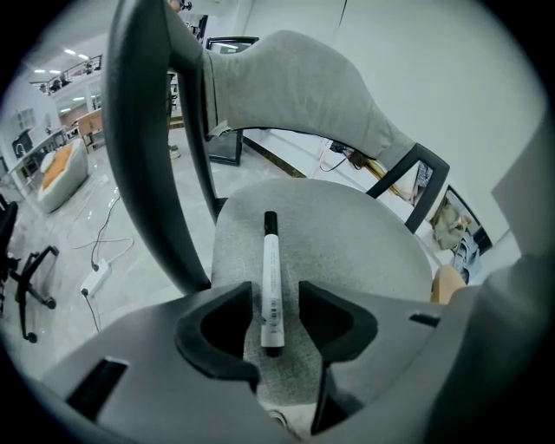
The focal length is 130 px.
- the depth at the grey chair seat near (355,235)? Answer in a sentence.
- Its depth is about 7 inches.
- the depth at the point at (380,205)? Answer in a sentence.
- Its depth is about 12 inches.
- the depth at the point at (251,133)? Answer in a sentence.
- Its depth is about 56 inches.
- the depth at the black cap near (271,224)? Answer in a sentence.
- Its depth is about 6 inches.
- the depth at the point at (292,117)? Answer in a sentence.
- Its depth is about 11 inches.
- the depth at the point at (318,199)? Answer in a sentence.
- Its depth is about 10 inches.
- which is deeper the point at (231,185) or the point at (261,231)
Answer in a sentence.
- I'd go with the point at (231,185).
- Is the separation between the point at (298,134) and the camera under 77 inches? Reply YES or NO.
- YES
